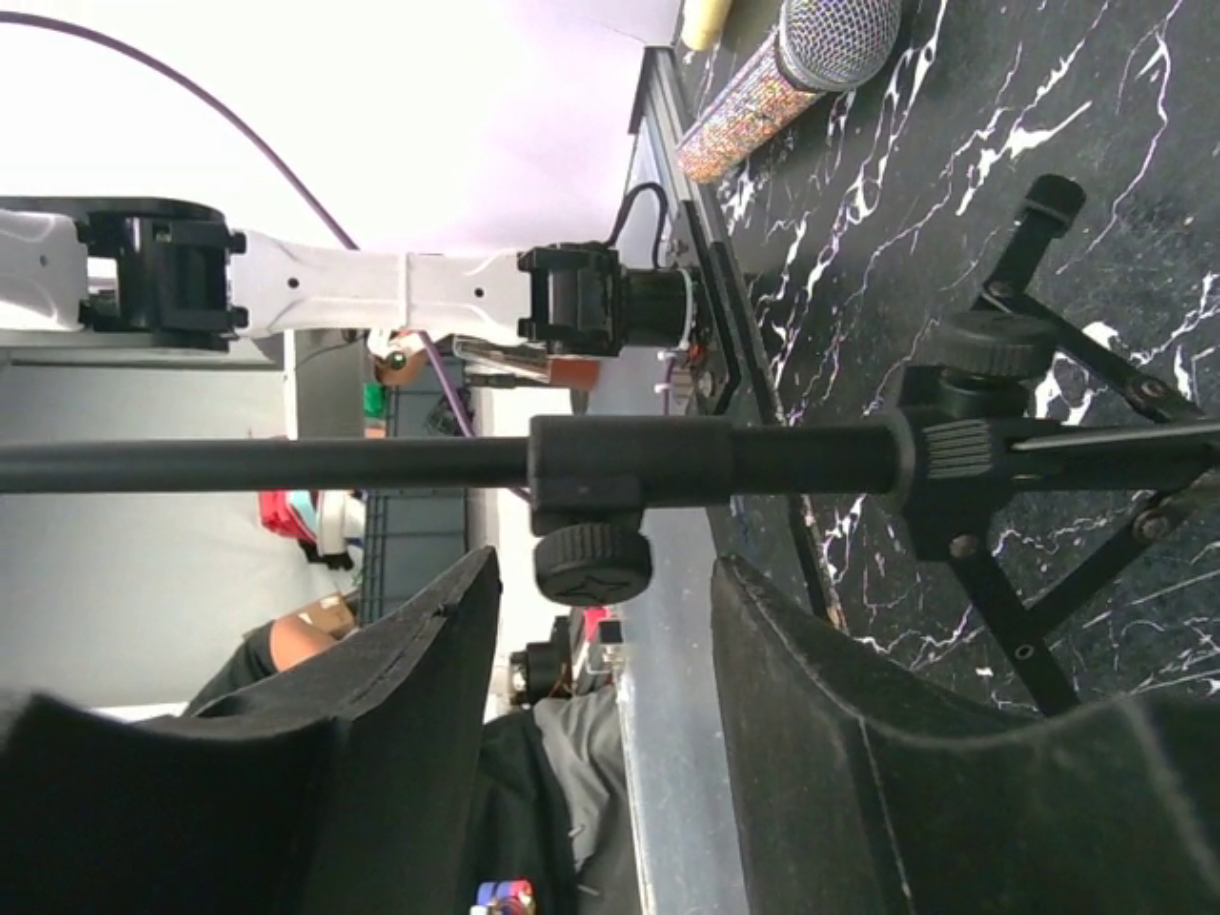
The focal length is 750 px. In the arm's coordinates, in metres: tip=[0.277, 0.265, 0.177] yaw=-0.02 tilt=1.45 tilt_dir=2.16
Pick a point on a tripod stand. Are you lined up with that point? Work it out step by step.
Tripod stand: at (955, 447)
Spot straight below the gripper: right of the picture
Offset right in the picture ≈ 0.023 m, after correcting for the viewing angle (in raw pixels, the point is left of the landing spot)
Offset up in the picture ≈ 0.022 m
Picture right, in the arm's axes = (cos(yaw), sin(yaw)) = (cos(-0.02), sin(-0.02)) = (1.000, -0.020)
Picture up, in the arm's axes = (-sin(yaw), cos(yaw)) = (0.020, 1.000)
Move = offset right * picture right + offset up * picture up = 0.023 * (1.000, -0.020) + 0.022 * (0.020, 1.000) = (0.023, 0.022) m
New position = tip + move = (0.277, 0.265) + (0.023, 0.022) = (0.300, 0.287) m
Length of the move = sqrt(0.023^2 + 0.022^2) = 0.032 m
Lined up (within 0.02 m)? 0.032 >= 0.02, so no
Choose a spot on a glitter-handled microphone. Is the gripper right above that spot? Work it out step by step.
Glitter-handled microphone: at (828, 46)
Spot straight below the gripper: right of the picture
Offset right in the picture ≈ -0.125 m
Offset up in the picture ≈ 0.210 m
Picture right, in the arm's axes = (cos(yaw), sin(yaw)) = (cos(-0.02), sin(-0.02)) = (1.000, -0.020)
Picture up, in the arm's axes = (-sin(yaw), cos(yaw)) = (0.020, 1.000)
Move = offset right * picture right + offset up * picture up = -0.125 * (1.000, -0.020) + 0.210 * (0.020, 1.000) = (-0.121, 0.212) m
New position = tip + move = (0.277, 0.265) + (-0.121, 0.212) = (0.156, 0.477) m
Length of the move = sqrt((-0.121)^2 + 0.212^2) = 0.244 m
Lined up (within 0.02 m)? 0.244 >= 0.02, so no
